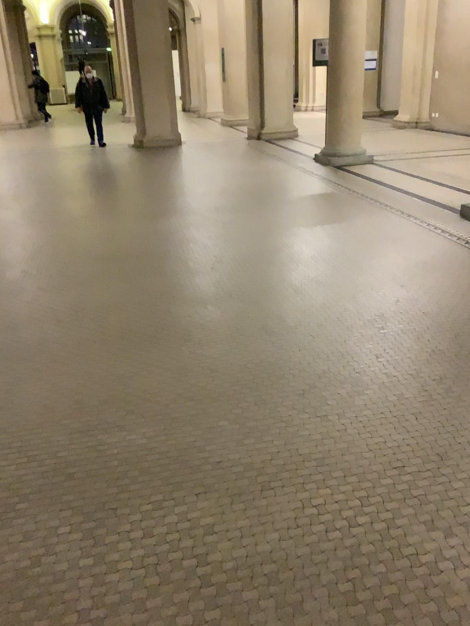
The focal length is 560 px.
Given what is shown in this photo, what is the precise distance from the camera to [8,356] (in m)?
3.09

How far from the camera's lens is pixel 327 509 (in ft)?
6.29

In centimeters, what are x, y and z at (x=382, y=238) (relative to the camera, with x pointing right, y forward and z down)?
(129, 488, -65)

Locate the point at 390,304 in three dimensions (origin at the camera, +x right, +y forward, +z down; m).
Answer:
(0.98, 3.53, -0.05)

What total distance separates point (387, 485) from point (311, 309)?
163 centimetres

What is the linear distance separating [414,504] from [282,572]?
0.54 metres

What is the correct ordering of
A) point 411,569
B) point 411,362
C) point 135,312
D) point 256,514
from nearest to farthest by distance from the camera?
1. point 411,569
2. point 256,514
3. point 411,362
4. point 135,312

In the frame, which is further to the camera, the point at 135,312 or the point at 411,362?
the point at 135,312

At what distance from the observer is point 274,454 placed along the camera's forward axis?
221 centimetres

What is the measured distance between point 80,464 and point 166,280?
6.74ft

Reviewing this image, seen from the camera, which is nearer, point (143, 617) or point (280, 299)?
point (143, 617)

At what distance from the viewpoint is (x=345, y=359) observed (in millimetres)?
2897

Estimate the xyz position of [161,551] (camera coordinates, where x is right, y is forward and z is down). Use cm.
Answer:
(-23, 177, 76)

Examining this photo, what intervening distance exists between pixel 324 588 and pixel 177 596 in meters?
0.43

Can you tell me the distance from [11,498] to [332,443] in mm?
1235

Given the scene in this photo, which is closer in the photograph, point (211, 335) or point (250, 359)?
point (250, 359)

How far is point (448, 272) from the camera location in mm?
4045

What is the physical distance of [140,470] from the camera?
7.05 feet

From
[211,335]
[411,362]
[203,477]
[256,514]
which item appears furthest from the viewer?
[211,335]

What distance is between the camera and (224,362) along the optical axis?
116 inches

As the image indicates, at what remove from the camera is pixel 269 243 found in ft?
15.6

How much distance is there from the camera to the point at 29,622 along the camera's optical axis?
1552 millimetres

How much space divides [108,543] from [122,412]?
2.59ft
